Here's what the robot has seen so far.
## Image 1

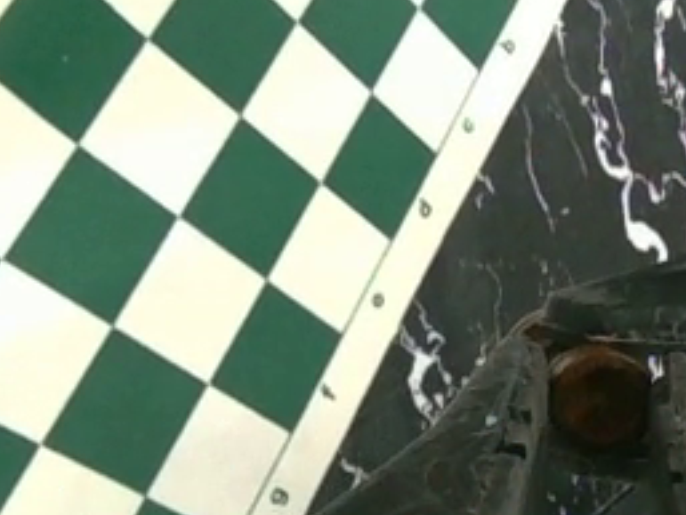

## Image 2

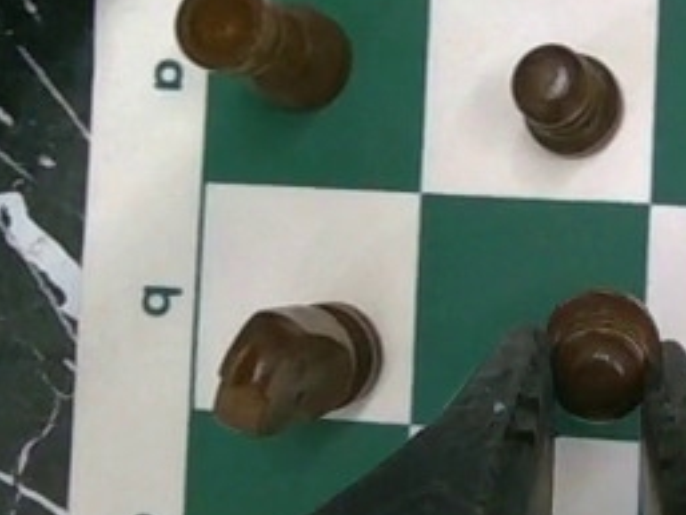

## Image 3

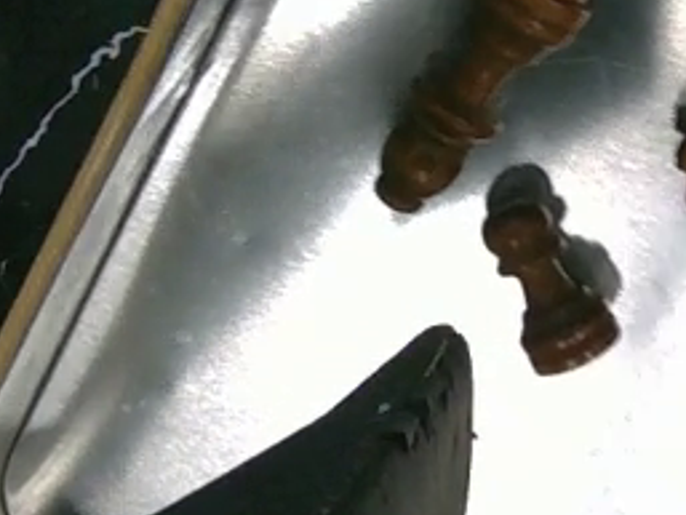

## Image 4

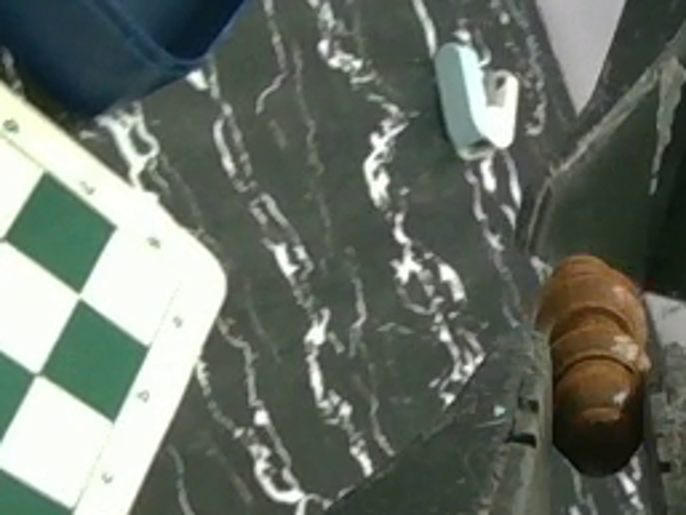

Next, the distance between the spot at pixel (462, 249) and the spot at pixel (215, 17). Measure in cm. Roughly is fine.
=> 22 centimeters
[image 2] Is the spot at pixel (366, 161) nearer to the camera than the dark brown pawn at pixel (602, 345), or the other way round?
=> The dark brown pawn at pixel (602, 345)
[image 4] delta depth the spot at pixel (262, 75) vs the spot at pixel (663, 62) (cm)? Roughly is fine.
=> 36 centimeters
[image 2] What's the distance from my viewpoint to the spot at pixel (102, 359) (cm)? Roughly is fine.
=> 21 centimeters
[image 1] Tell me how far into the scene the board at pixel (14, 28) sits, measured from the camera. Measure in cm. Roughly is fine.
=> 33 centimeters
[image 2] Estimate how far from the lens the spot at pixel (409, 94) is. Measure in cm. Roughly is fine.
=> 19 centimeters
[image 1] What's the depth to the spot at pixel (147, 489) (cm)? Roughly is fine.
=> 36 centimeters
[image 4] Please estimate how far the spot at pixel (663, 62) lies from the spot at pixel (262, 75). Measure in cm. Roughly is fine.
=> 38 centimeters
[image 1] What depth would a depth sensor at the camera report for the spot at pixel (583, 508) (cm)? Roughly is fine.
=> 49 centimeters
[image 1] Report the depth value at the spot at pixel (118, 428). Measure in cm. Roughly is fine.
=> 36 centimeters
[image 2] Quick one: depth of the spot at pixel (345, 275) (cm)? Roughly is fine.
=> 19 centimeters
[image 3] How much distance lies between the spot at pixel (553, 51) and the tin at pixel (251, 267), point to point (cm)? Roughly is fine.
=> 6 centimeters
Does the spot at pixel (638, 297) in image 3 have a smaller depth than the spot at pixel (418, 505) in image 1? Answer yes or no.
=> No
